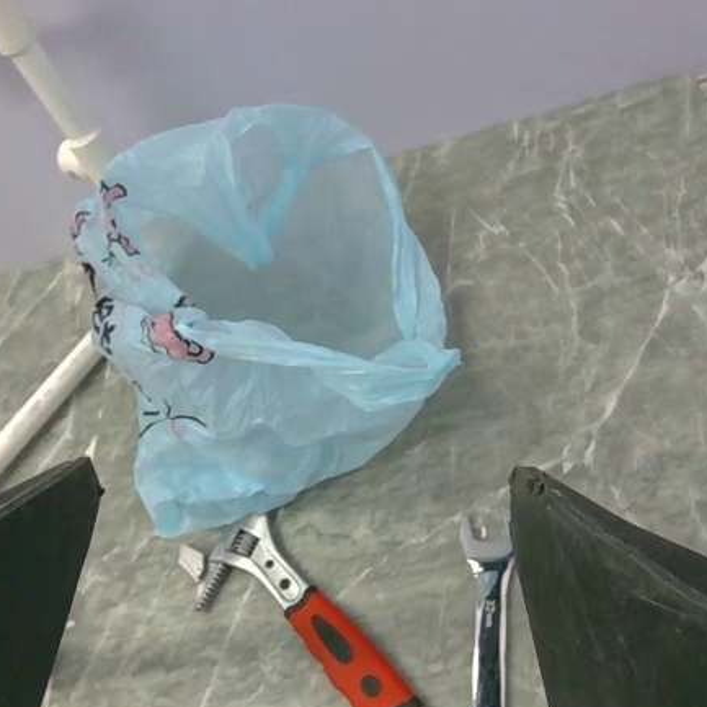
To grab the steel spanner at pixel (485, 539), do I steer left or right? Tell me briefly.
Right, judging by the image.

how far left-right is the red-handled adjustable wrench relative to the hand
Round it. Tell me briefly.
It comes to 0.03 m right.

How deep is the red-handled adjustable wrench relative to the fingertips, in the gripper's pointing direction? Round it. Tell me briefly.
Approximately 0.07 m.

